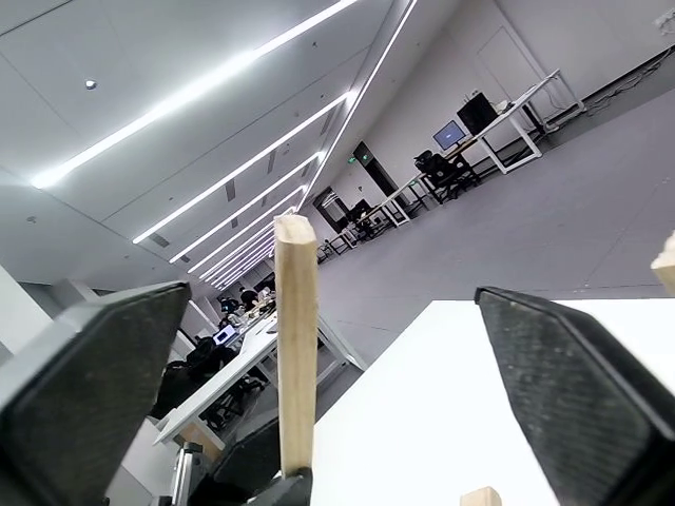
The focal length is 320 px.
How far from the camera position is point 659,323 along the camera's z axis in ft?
1.134

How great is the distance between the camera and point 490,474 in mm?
341

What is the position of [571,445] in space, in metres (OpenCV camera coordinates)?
(0.045, 0.033, 0.061)

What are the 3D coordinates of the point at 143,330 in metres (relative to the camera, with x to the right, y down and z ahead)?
(-0.043, 0.013, 0.073)

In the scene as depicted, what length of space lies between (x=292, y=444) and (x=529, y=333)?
100mm

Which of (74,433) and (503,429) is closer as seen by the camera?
(74,433)

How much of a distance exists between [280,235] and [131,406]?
2.12 inches

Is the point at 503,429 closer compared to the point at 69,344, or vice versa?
the point at 69,344

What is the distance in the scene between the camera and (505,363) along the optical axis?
0.082m

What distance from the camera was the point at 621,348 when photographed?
5.7 centimetres

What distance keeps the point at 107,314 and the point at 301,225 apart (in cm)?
5.2

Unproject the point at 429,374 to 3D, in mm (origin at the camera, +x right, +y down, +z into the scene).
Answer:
(169, 186, 576)

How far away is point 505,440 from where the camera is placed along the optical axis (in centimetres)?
36.4

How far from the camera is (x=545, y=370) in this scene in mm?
67

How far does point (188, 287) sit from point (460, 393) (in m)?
0.484

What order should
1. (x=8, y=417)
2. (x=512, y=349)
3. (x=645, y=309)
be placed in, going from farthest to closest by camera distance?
(x=645, y=309)
(x=512, y=349)
(x=8, y=417)

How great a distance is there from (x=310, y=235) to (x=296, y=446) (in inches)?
3.51

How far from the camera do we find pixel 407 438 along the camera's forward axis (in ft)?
1.572

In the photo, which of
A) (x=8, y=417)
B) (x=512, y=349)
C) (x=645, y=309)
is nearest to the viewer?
(x=8, y=417)

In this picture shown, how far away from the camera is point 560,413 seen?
6.3cm

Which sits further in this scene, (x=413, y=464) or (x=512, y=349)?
(x=413, y=464)

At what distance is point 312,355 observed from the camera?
0.365ft
